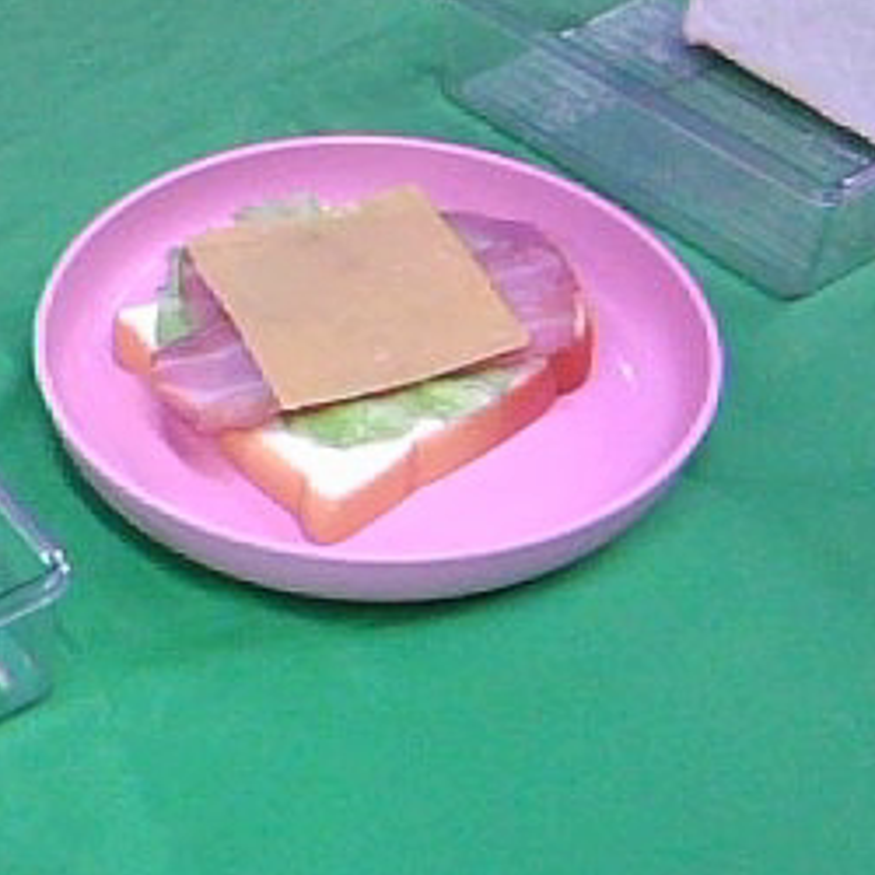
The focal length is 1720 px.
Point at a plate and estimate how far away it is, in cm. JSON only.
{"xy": [568, 484], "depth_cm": 52.5}
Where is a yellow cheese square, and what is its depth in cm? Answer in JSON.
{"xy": [365, 299], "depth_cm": 53.9}
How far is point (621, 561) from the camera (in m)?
0.51
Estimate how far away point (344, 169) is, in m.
0.60
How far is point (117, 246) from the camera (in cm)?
57.4
